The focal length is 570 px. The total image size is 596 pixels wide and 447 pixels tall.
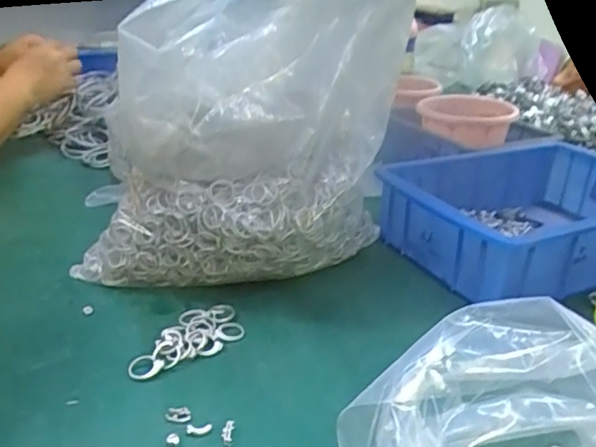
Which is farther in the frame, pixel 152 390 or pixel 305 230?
pixel 305 230

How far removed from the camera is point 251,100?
45.3cm

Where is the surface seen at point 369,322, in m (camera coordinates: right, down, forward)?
(0.062, 0.086, 0.492)

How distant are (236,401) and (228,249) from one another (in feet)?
0.408

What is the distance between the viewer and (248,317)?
0.498 m

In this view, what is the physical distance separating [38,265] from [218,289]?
17.9 cm

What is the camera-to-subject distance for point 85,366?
1.397ft

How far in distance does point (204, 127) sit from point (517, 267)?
11.33 inches

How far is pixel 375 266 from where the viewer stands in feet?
1.930

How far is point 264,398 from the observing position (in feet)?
1.343

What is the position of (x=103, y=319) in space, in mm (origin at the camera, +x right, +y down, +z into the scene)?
(-165, 81, 482)

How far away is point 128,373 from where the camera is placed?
0.415 metres

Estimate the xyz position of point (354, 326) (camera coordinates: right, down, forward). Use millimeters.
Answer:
(49, 88, 487)

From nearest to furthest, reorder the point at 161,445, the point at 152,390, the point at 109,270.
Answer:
the point at 161,445 < the point at 152,390 < the point at 109,270

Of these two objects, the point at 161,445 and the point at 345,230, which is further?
the point at 345,230

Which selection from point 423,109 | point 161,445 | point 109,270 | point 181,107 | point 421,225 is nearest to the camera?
point 161,445

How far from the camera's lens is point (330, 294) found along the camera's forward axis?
1.762 ft

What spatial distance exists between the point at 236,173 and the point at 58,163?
0.412 meters

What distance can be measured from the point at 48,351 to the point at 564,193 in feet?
2.056

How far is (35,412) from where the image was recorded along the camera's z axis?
0.382 meters

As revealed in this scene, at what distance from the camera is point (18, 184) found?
73.5 cm

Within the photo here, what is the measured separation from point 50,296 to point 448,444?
1.186 ft

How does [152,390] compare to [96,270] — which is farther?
[96,270]
